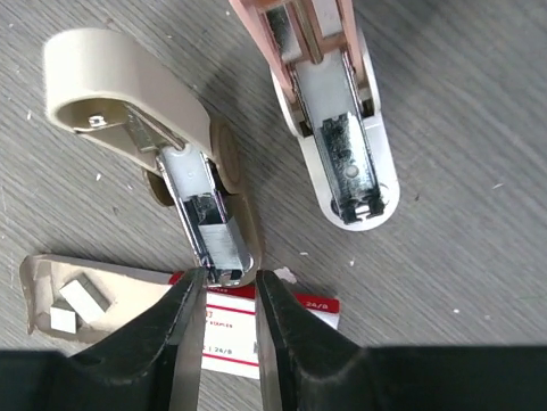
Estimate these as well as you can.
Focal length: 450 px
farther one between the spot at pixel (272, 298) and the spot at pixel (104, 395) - The spot at pixel (272, 298)
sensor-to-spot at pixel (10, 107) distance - 165 mm
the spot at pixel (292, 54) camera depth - 120 mm
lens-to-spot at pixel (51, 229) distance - 183 mm
